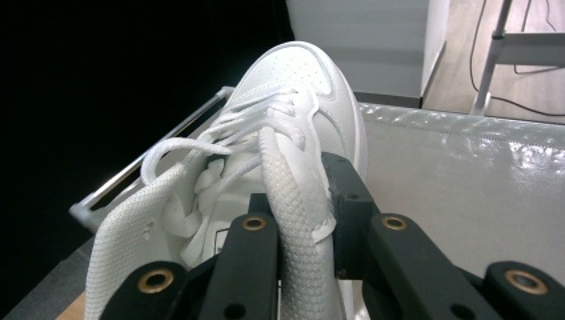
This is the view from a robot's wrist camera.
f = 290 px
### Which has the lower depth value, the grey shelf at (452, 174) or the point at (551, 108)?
the grey shelf at (452, 174)

